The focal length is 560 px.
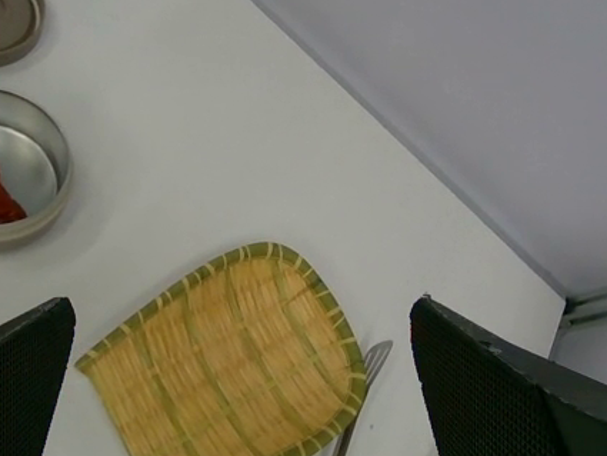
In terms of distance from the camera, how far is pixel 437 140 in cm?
65.2

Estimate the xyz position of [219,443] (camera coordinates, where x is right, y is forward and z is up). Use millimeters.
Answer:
(-62, 405, -159)

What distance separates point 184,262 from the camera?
1.522 feet

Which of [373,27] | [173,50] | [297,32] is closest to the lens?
[173,50]

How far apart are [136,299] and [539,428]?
38.4 centimetres

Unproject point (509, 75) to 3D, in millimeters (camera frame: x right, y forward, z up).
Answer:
(197, 558, 147)

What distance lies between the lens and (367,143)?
621mm

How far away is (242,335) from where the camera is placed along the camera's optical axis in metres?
0.457

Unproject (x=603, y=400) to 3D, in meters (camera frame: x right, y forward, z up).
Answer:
(0.044, 0.086, -0.026)

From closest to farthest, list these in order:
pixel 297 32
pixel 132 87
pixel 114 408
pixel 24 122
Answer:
pixel 114 408
pixel 24 122
pixel 132 87
pixel 297 32

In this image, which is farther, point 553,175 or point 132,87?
point 553,175

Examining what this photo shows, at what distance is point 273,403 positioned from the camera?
17.54 inches

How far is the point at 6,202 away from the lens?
15.16 inches

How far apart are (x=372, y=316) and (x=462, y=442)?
16.71 inches

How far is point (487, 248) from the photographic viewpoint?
65.6 centimetres

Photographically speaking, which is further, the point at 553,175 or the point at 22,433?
the point at 553,175

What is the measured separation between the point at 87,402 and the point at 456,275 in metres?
0.397

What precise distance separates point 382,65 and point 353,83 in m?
0.044

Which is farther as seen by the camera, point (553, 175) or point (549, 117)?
point (553, 175)

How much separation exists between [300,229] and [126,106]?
19.6cm

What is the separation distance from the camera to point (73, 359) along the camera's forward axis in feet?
1.284

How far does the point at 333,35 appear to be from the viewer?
0.619 metres
